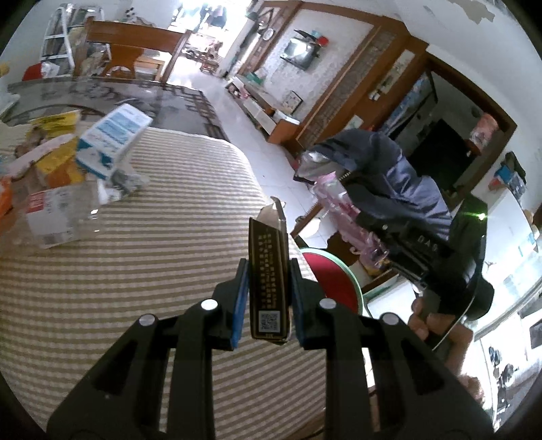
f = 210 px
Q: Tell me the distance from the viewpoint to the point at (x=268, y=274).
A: 109 mm
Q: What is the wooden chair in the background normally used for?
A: It is normally used for sitting.
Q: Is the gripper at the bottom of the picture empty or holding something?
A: Holding something.
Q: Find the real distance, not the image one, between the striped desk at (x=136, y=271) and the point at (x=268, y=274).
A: 163 mm
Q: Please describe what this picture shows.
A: A black gripper holds a packet above a striped table in a home, with a pile of assorted packages on the left and a hand visible at the right.
